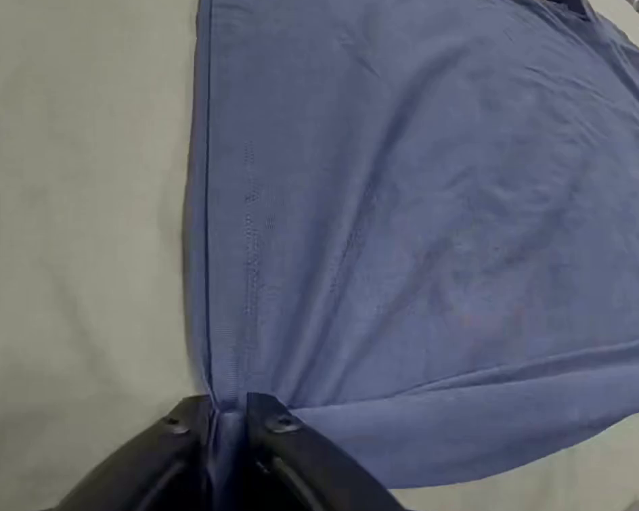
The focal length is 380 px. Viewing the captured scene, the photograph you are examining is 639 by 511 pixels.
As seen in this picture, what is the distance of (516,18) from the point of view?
0.34m

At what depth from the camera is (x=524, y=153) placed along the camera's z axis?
0.23 metres

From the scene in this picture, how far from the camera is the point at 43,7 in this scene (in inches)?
6.86

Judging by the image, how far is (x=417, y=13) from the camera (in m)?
0.28

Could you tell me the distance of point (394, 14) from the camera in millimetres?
270

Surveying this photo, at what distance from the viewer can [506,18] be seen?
329mm
